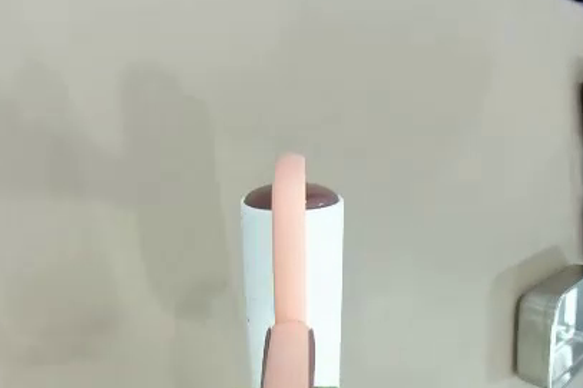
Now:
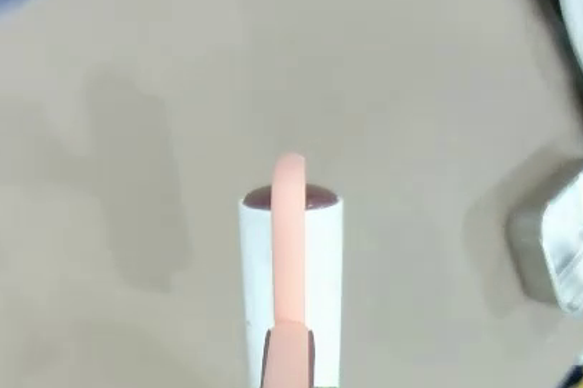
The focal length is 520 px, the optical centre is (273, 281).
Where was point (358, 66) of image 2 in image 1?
[462, 112]
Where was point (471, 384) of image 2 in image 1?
out of view
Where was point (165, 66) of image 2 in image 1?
[331, 28]
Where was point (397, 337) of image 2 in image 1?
[417, 370]
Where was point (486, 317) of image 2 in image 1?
[480, 379]
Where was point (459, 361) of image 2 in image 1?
out of view
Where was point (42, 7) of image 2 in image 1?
out of view
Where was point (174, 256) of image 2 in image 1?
hidden
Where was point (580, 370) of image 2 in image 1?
out of view
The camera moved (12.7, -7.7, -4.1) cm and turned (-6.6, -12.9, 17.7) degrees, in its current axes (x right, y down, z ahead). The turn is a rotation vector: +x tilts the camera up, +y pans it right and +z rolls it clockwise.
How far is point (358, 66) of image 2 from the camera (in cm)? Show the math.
Match in image 1: (462, 112)
Lens distortion: too large to triangulate
Depth ≈ 40.9 cm
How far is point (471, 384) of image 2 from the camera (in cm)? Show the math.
Match in image 1: out of view, so can't triangulate
Depth ≈ 50.4 cm
